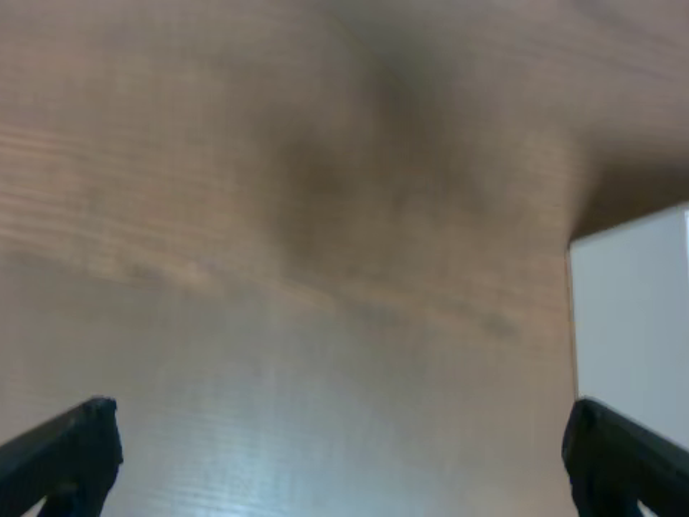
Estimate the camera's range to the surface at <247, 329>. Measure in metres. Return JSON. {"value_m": 0.282}
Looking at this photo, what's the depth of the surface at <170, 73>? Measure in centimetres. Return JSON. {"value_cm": 30.5}
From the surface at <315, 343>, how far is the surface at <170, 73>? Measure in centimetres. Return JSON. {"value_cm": 20.0}
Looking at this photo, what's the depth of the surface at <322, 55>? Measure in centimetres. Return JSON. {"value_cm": 31.4}
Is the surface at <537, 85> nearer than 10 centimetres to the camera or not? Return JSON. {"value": false}
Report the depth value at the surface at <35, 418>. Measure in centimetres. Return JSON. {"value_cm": 26.6}
